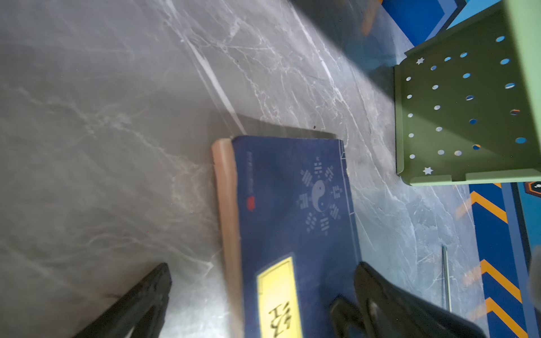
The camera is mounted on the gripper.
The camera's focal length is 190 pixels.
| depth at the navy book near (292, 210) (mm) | 130 |
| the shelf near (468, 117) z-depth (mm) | 223 |
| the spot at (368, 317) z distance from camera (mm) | 84 |
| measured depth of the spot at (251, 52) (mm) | 149 |
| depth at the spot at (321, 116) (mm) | 187 |
